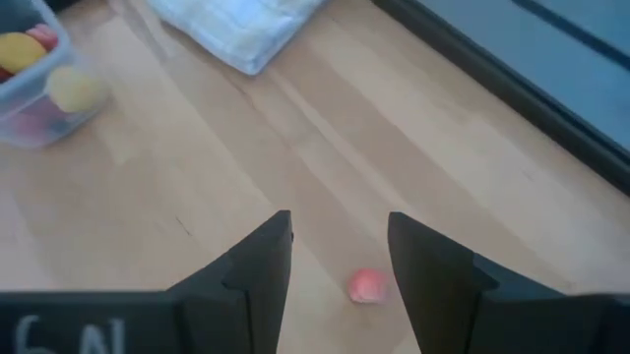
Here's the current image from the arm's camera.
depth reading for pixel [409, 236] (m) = 0.087
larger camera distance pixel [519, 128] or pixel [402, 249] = pixel [519, 128]
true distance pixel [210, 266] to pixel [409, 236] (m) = 0.051
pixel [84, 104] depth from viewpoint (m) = 0.315
